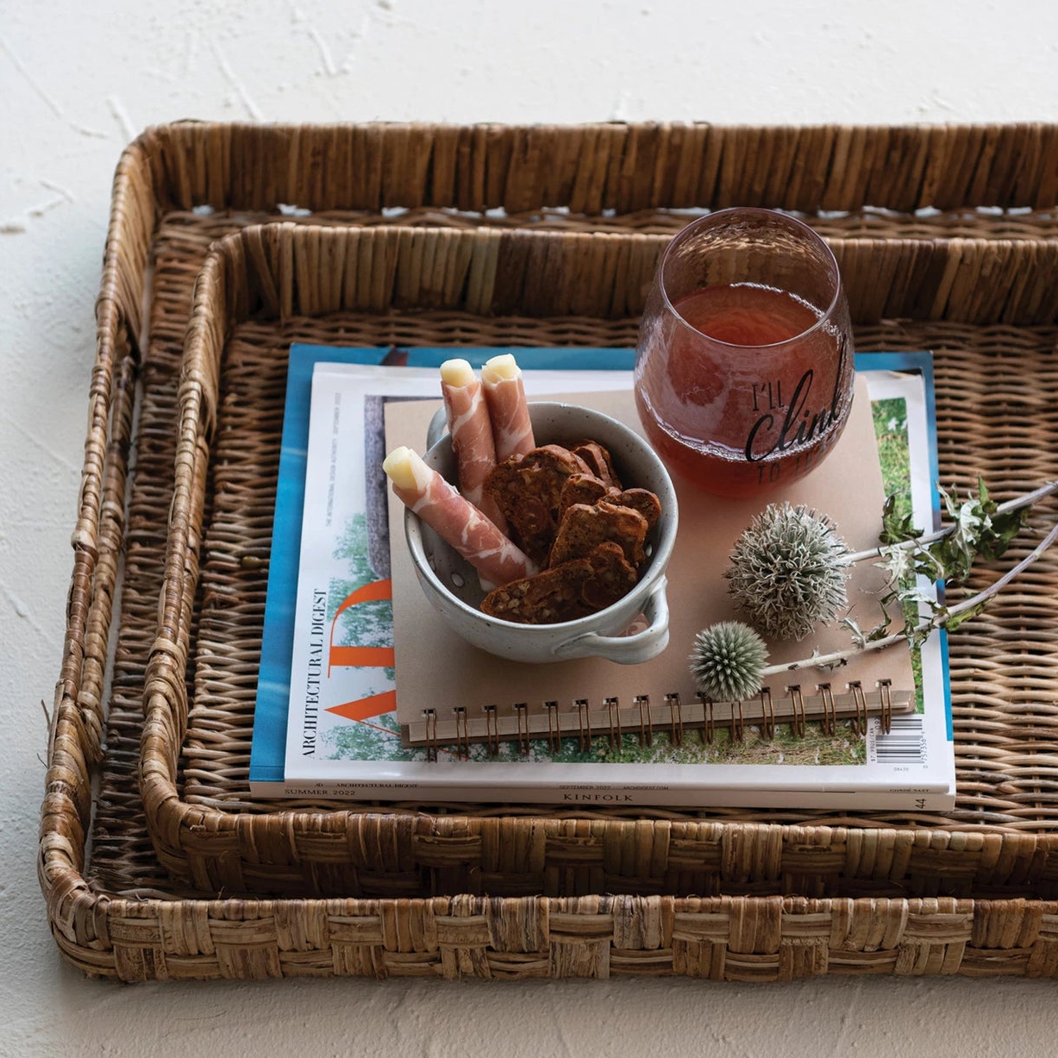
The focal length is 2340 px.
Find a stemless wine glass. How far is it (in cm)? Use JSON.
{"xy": [745, 352], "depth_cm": 96.0}
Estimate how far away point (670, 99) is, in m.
1.27
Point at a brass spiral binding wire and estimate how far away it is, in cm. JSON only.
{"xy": [677, 721], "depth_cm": 97.9}
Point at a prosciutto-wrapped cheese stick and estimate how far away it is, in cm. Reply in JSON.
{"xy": [470, 435], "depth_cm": 95.5}
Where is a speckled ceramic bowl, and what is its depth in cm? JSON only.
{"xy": [576, 635], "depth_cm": 93.1}
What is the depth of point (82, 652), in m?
1.00
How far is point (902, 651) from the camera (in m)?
1.00
